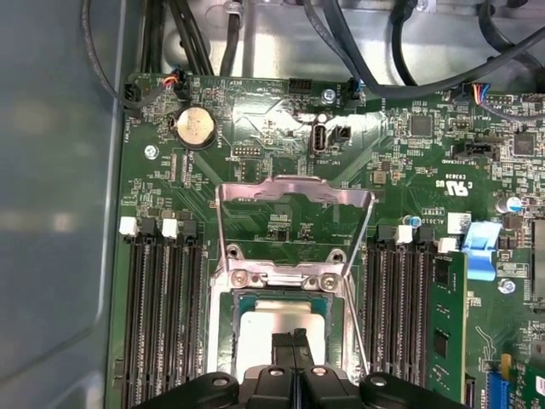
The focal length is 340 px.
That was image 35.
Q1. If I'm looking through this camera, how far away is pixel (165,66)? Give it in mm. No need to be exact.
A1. ~201 mm

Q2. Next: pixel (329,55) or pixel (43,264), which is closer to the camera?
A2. Pixel (43,264)

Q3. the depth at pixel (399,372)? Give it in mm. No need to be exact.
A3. ~174 mm

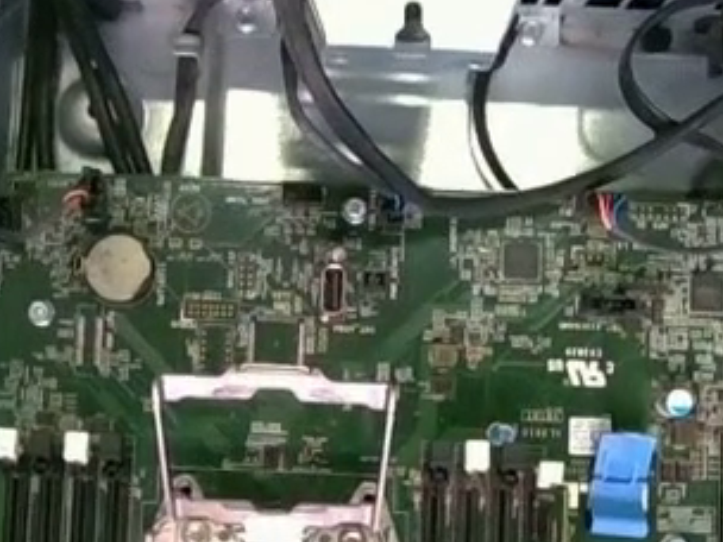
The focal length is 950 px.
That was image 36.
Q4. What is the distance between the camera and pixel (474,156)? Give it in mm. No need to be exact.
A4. ~314 mm

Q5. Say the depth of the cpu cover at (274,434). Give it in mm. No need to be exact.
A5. ~281 mm

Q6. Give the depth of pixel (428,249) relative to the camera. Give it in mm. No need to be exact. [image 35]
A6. ~173 mm

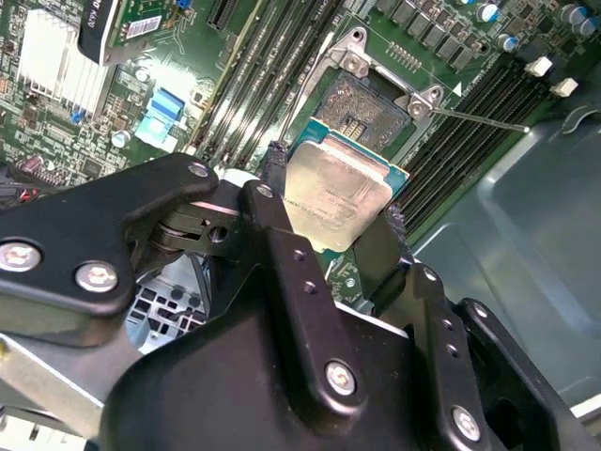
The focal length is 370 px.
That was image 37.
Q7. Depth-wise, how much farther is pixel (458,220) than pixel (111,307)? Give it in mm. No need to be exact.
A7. ~189 mm

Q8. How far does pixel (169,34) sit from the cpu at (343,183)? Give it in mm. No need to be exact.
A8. ~138 mm

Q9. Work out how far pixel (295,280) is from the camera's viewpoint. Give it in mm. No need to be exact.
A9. ~77 mm

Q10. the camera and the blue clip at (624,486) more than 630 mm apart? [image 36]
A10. No

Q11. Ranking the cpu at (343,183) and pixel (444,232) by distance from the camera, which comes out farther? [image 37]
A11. Pixel (444,232)

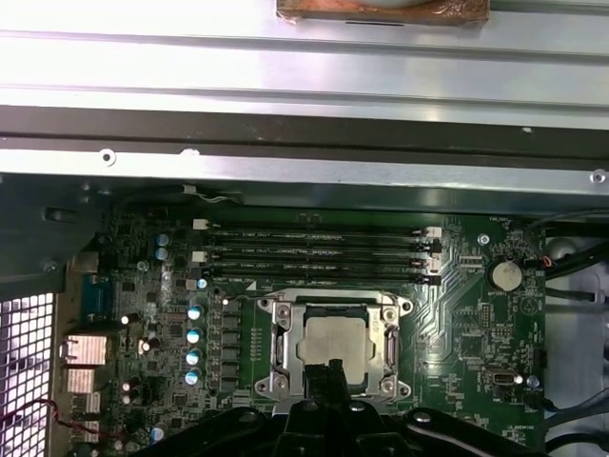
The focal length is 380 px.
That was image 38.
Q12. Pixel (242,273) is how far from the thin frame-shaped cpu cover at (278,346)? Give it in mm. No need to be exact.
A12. ~52 mm

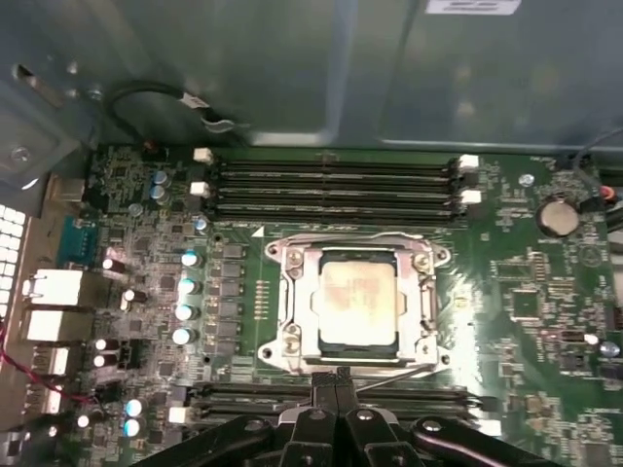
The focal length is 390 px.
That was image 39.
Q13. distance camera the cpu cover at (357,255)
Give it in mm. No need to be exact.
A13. ~214 mm

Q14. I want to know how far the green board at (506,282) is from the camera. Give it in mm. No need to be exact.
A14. ~212 mm

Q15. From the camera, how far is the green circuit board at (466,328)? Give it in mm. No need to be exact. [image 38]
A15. ~252 mm

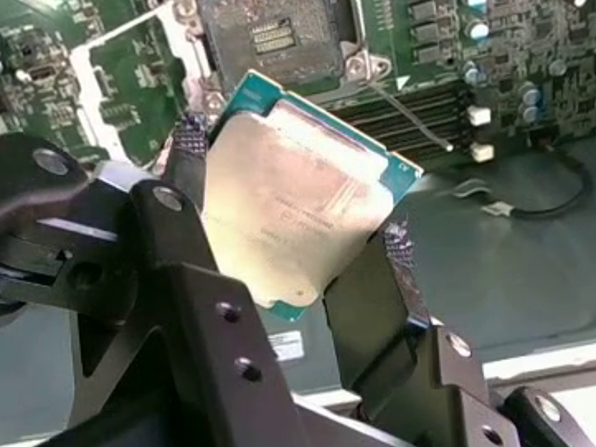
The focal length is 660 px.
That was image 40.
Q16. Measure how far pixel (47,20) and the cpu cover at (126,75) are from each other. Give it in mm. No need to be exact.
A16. ~44 mm

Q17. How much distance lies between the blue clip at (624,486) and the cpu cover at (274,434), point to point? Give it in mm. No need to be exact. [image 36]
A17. ~106 mm

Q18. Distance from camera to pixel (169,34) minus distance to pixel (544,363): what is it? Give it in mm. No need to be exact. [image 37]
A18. ~49 mm

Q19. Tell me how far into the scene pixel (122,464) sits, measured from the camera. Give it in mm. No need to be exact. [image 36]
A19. ~273 mm

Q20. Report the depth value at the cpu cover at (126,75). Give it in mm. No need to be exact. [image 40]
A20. ~316 mm

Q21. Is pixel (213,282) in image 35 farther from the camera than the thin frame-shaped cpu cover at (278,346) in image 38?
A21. No

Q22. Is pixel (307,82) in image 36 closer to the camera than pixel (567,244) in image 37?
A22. No

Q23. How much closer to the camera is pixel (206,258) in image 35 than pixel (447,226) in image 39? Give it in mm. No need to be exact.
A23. 40 mm

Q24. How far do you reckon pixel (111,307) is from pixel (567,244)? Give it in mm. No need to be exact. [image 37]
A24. ~192 mm

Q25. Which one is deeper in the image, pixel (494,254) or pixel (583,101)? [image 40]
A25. Pixel (583,101)

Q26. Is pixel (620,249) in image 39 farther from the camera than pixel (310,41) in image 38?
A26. No

